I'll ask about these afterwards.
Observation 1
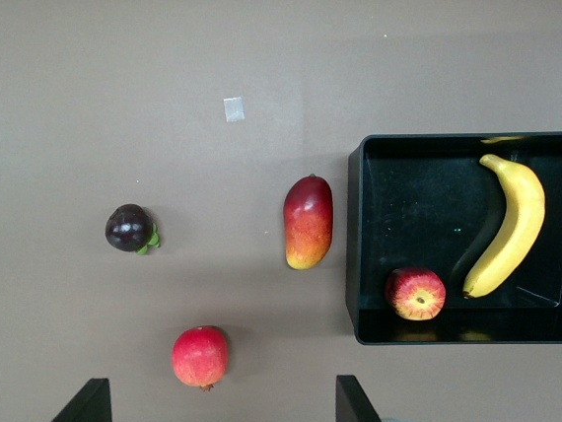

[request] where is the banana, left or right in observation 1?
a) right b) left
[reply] a
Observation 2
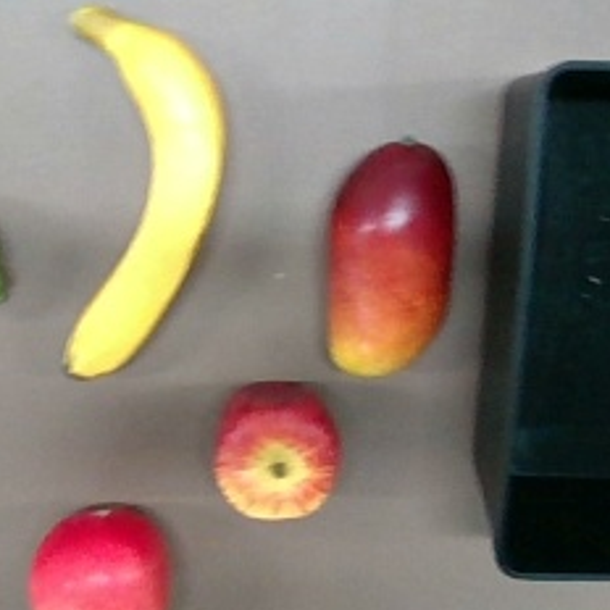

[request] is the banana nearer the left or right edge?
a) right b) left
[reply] b
